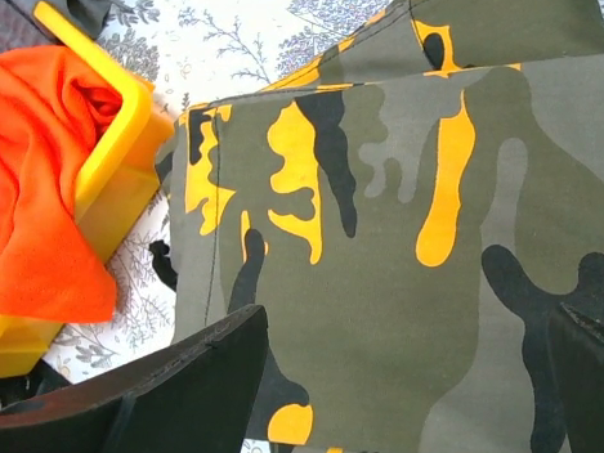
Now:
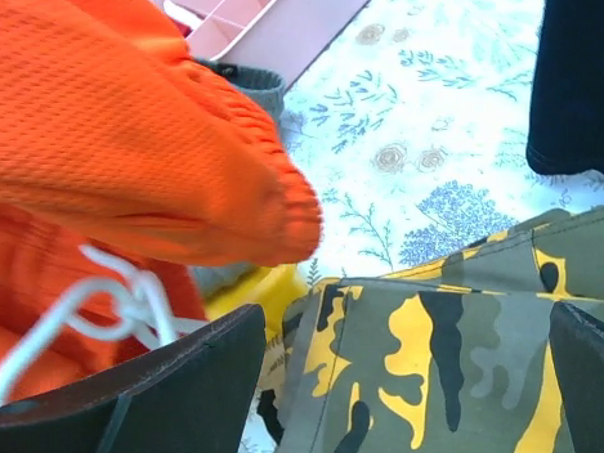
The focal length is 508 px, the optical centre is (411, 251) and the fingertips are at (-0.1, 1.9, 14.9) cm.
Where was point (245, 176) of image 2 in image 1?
out of view
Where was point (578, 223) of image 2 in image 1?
out of view
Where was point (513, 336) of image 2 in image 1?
[401, 124]
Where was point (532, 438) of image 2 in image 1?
[433, 226]
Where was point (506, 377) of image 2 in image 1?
[399, 169]
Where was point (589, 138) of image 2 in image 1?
out of view
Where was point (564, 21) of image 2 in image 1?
out of view
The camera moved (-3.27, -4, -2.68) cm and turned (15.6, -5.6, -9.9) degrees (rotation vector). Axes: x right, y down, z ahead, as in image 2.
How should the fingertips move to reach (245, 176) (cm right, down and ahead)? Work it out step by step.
Match in image 1: out of view, so can't triangulate
Depth by eye ≈ 18.5 cm
Right of the camera = (x − centre x) × depth ÷ focal length = (245 − 411) × 18.5 ÷ 508 = -6.0 cm
Down from the camera = (y − centre y) × depth ÷ focal length = (176 − 251) × 18.5 ÷ 508 = -2.7 cm
From the fingertips = (right, down, depth) − fingertips = (-6.0, -2.7, 18.5) − (-0.1, 1.9, 14.9) = (-5.9, -4.6, 3.6) cm
Is that point where the fingertips would close? no
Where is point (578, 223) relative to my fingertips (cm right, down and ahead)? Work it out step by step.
Match in image 1: out of view, so can't triangulate
Depth by eye ≈ 30.1 cm
Right of the camera = (x − centre x) × depth ÷ focal length = (578 − 411) × 30.1 ÷ 508 = 9.9 cm
Down from the camera = (y − centre y) × depth ÷ focal length = (223 − 251) × 30.1 ÷ 508 = -1.7 cm
From the fingertips = (right, down, depth) − fingertips = (9.9, -1.7, 30.1) − (-0.1, 1.9, 14.9) = (10.0, -3.6, 15.2) cm
Is that point where the fingertips would close? no
